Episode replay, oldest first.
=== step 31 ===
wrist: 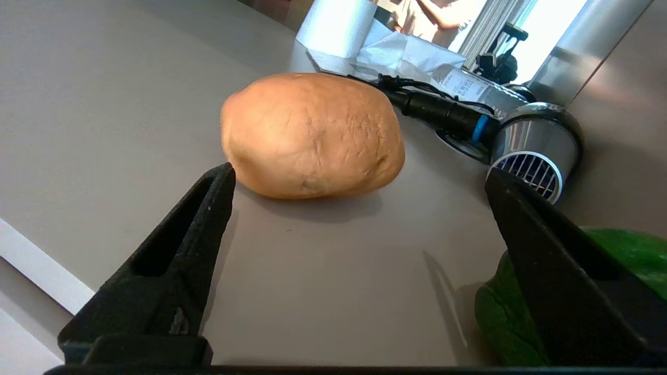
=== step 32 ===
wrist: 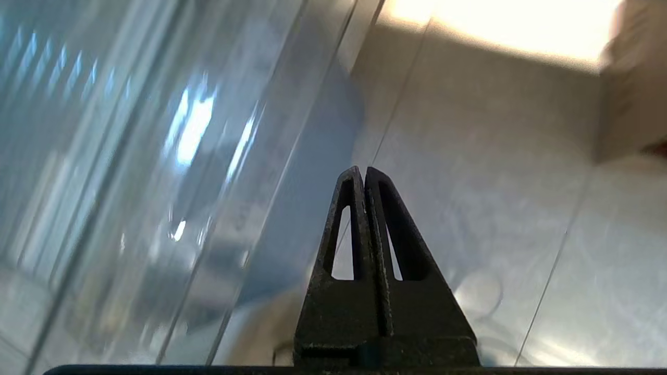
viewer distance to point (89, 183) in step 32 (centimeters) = 38.1
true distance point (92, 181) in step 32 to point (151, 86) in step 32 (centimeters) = 12.8
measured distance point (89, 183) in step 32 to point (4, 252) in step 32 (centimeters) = 11.7
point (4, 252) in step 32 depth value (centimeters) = 37.0
